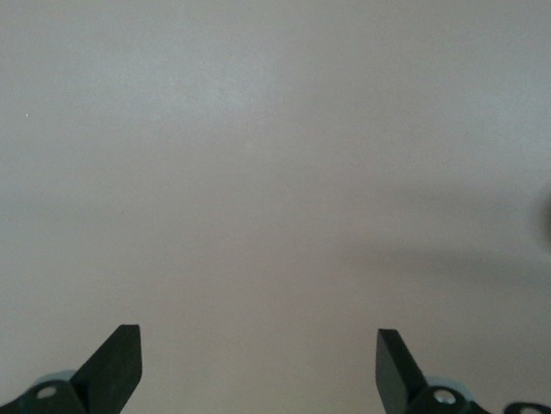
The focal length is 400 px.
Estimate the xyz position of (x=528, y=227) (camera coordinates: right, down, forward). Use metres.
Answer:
(0.356, 0.029, 0.551)

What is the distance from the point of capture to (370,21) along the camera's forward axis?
0.531m

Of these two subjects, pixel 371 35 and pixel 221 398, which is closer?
pixel 371 35

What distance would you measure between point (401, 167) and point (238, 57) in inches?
10.92

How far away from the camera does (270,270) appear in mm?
612

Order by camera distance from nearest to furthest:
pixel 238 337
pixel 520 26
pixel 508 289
pixel 520 26 < pixel 508 289 < pixel 238 337

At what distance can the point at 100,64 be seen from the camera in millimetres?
589

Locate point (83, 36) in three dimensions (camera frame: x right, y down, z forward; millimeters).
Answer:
(-282, -249, 585)

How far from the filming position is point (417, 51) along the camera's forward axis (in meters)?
0.530

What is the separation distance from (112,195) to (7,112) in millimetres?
206

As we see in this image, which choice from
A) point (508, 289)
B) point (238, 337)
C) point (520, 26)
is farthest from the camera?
point (238, 337)

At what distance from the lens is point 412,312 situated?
1.948 feet

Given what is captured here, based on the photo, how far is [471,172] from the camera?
1.798 feet

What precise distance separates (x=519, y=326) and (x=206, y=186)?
0.505 meters

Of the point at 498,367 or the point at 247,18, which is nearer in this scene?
the point at 247,18

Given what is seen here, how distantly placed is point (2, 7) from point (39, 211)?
307mm

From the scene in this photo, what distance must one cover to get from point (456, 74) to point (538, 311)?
359 millimetres

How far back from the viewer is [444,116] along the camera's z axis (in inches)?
21.27

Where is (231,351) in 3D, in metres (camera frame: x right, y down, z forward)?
(-0.071, 0.231, 0.644)

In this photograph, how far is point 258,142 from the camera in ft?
1.902

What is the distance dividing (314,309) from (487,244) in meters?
0.268

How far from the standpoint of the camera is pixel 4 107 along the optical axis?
620 millimetres
